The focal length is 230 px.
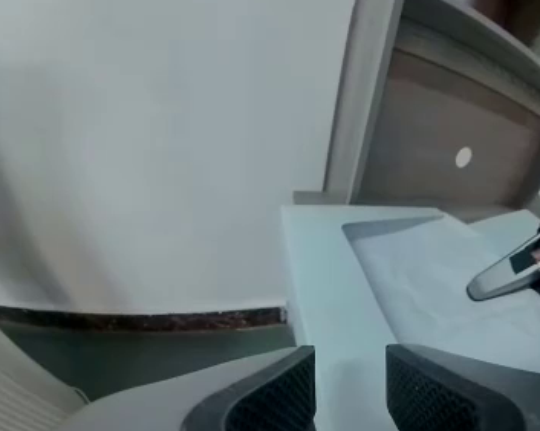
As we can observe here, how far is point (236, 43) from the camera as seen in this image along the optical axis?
31.3 centimetres

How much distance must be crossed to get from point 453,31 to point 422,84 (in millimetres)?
108

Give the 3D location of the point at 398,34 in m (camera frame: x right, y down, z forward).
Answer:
(0.175, -0.290, 0.273)

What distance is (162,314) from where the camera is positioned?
0.635 meters

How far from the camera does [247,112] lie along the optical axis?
36.8 centimetres

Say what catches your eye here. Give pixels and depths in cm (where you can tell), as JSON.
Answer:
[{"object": "white wall", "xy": [158, 45]}, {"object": "paper", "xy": [439, 280], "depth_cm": 19.7}]

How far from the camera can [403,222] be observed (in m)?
0.258

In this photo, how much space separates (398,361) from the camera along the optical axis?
0.238 feet

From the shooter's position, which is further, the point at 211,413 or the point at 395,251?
the point at 395,251

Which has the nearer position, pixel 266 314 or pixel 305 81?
pixel 305 81

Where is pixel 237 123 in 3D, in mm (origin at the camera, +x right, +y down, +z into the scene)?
(-56, -149, 377)

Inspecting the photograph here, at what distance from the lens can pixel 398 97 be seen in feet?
1.103

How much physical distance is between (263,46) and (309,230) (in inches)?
11.13

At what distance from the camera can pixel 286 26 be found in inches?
11.72

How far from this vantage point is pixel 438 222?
0.269 meters

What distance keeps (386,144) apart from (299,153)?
164 millimetres

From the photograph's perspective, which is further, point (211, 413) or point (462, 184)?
point (462, 184)

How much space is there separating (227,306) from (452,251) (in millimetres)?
564
